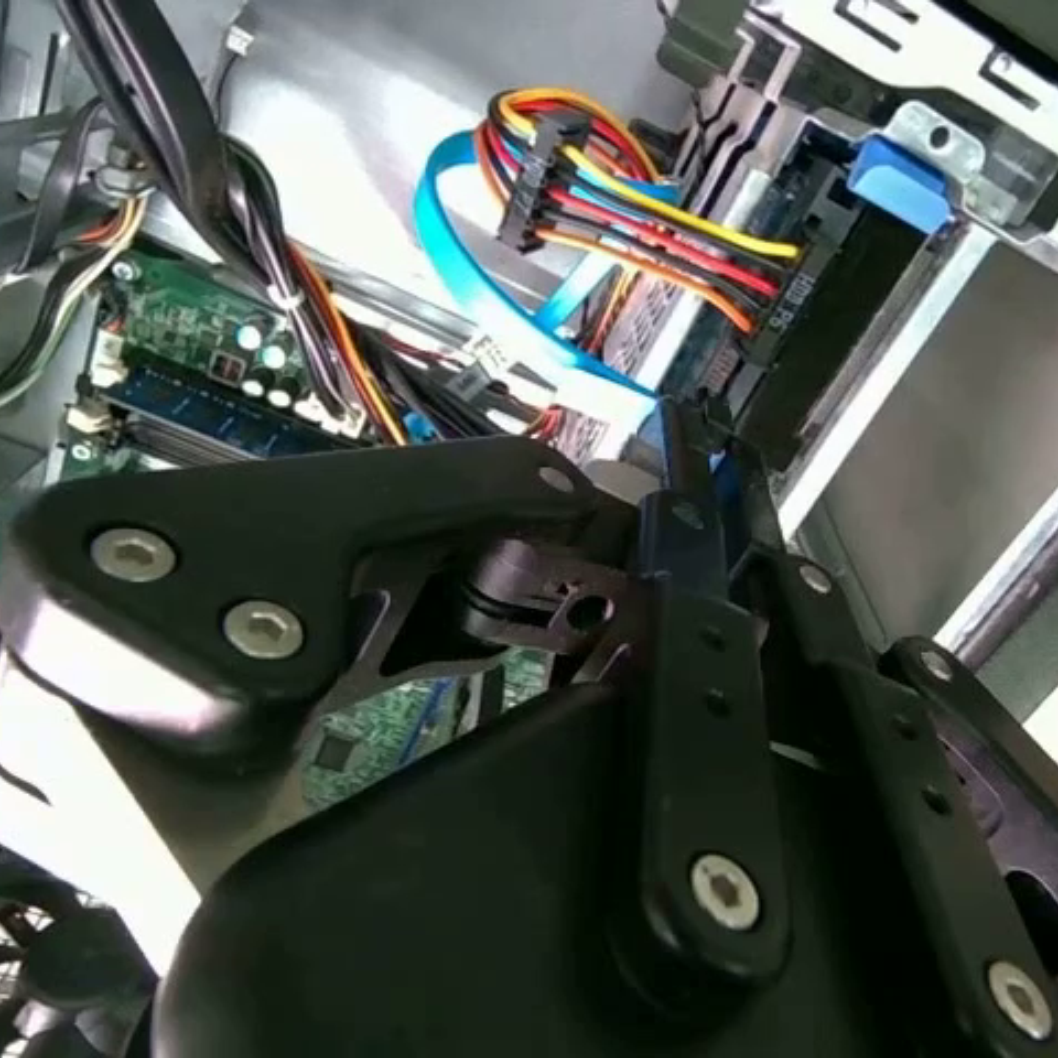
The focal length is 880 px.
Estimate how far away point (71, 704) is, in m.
0.067
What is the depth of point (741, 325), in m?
0.155
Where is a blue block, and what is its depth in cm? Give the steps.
Pixel: (889, 177)
Opposite edges: (857, 159), (951, 213)
Apparent span = sqrt((951 - 857)^2 + (213 - 159)^2) = 108 px
Actual span ≈ 1.8 cm
Distance from the camera = focal length * actual span / apparent span = 880 * 1.8 / 108 = 14.7 cm
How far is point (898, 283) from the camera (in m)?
0.159
